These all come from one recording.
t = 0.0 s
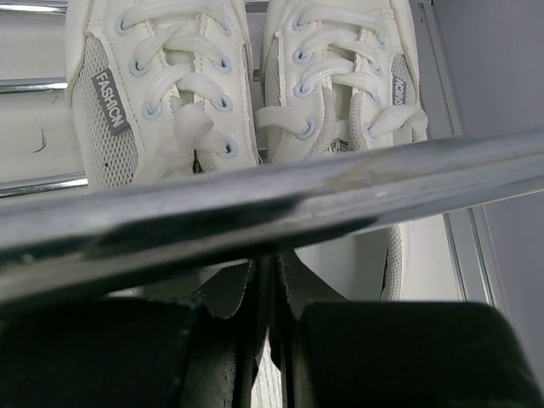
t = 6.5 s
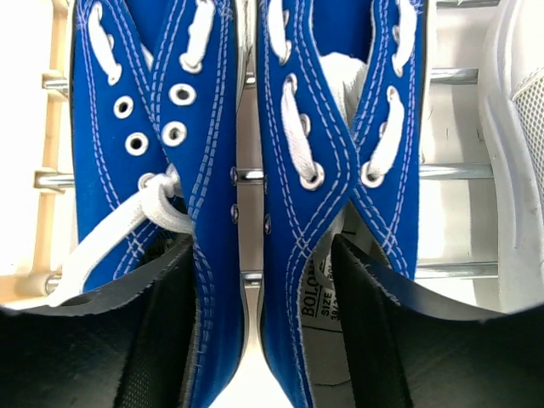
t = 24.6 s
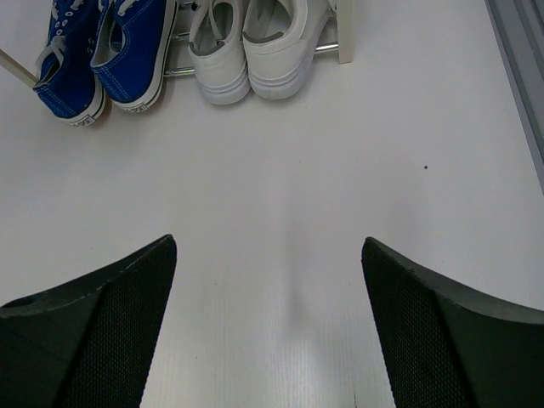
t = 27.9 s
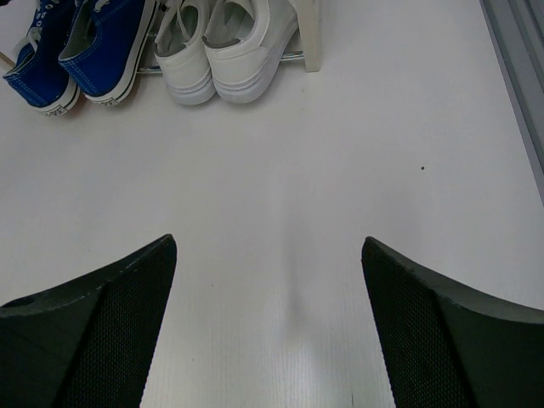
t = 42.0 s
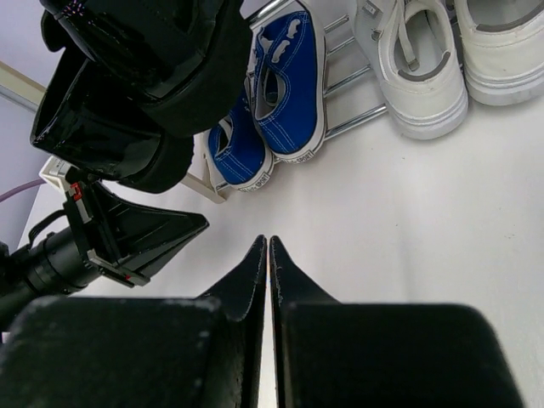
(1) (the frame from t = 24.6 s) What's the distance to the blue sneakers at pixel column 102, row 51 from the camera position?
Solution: approx. 39.8 cm
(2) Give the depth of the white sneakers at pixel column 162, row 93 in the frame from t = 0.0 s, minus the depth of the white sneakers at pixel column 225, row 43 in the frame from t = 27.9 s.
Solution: -21.5 cm
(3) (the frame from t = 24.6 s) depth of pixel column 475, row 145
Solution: approx. 36.5 cm
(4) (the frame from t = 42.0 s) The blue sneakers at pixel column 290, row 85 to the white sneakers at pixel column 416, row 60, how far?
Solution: approx. 12.7 cm
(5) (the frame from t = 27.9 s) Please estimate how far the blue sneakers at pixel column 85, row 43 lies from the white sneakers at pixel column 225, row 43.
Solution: approx. 20.0 cm
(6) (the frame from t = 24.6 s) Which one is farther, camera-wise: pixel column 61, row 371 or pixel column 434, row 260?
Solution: pixel column 434, row 260
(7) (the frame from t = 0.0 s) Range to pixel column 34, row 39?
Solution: approx. 21.0 cm
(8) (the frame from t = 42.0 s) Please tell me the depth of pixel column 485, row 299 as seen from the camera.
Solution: approx. 26.4 cm
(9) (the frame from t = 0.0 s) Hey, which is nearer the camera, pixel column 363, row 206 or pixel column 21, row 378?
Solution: pixel column 21, row 378
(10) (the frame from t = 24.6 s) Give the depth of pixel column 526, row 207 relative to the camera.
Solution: approx. 33.7 cm
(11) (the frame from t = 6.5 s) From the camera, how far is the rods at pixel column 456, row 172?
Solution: approx. 19.4 cm
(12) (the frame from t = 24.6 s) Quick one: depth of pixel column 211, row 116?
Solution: approx. 43.0 cm
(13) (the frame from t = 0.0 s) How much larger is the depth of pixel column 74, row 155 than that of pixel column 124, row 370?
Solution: approx. 17.6 cm
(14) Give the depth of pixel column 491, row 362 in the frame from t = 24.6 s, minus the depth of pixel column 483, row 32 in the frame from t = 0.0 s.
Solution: -27.5 cm
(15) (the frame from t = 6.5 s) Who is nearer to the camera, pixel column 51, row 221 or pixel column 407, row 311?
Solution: pixel column 407, row 311
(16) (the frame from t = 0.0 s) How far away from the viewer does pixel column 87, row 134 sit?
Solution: approx. 13.1 cm
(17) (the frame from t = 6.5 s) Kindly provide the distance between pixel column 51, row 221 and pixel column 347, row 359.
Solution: approx. 17.9 cm
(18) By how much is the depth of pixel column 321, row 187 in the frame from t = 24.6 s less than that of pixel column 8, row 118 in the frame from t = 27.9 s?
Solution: 10.8 cm
